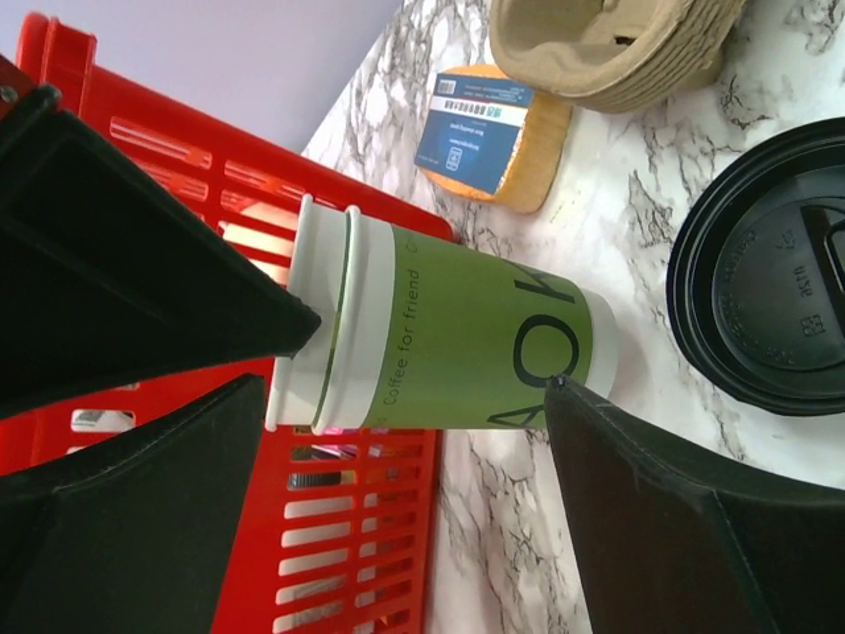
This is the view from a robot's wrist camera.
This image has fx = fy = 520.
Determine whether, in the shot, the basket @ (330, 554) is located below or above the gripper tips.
below
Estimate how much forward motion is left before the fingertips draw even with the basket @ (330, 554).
~0.5 cm
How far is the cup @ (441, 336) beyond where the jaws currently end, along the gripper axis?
~2.6 cm
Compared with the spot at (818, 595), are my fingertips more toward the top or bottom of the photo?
top
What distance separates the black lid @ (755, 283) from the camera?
~18.5 cm
